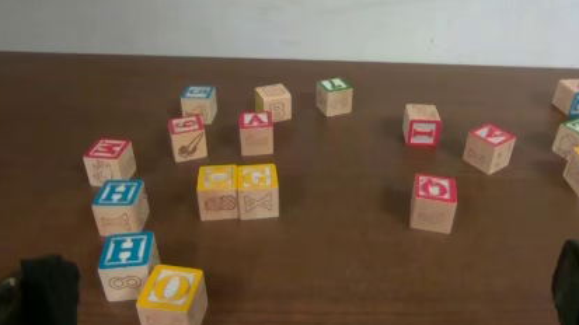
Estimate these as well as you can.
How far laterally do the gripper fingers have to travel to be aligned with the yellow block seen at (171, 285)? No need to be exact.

Left: 0.07 m.

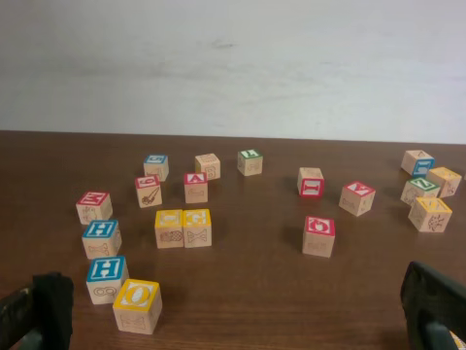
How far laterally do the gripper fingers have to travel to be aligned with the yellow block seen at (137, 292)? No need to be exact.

Left: 0.07 m.

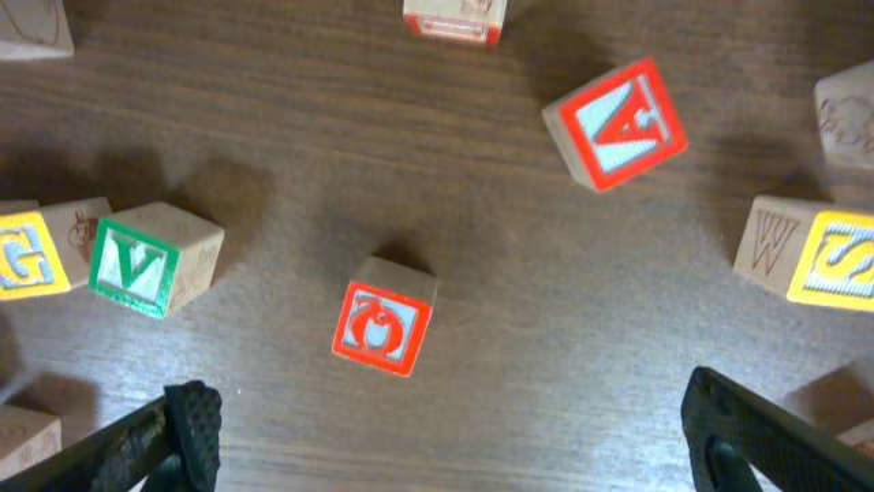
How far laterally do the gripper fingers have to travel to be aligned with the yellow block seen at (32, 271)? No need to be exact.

Left: 0.15 m.

